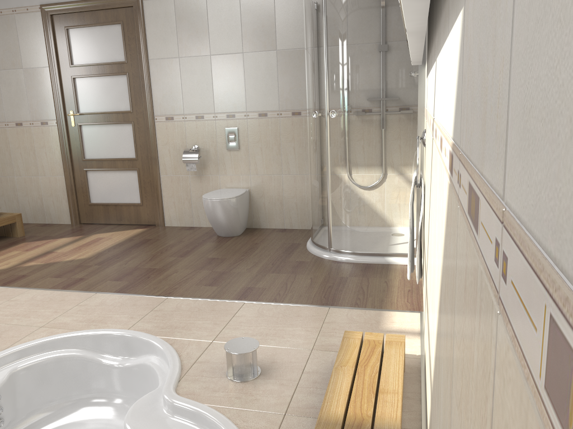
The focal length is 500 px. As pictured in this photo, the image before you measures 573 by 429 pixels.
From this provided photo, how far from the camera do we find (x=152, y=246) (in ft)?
13.7

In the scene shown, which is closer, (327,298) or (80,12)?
(327,298)

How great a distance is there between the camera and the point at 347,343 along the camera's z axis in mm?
2068

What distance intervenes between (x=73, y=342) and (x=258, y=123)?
2513mm

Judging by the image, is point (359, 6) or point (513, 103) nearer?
point (513, 103)

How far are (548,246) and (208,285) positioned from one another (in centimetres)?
311

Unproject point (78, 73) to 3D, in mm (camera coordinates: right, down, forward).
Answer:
(-1996, -1353, 4751)

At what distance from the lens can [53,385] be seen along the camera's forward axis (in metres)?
2.50

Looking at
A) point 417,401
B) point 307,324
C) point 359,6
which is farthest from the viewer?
point 359,6

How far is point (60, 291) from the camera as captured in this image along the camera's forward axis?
321cm

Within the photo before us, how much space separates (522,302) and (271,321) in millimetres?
2474

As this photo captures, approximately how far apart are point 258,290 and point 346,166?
1061mm

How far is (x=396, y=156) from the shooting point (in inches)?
131

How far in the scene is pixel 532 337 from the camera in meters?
0.21

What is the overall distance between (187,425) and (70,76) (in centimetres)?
398

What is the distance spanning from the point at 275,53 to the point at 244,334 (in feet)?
8.64

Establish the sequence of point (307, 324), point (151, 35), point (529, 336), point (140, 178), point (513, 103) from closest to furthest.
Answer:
point (529, 336) < point (513, 103) < point (307, 324) < point (151, 35) < point (140, 178)

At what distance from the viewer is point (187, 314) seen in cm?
277

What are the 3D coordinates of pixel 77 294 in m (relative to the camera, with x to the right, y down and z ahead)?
(-1.33, 0.51, 3.15)

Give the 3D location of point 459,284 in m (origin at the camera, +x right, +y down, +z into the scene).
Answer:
(0.19, 0.08, 0.55)

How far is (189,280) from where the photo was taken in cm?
332

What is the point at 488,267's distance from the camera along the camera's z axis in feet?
1.10

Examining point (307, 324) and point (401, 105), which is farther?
point (401, 105)
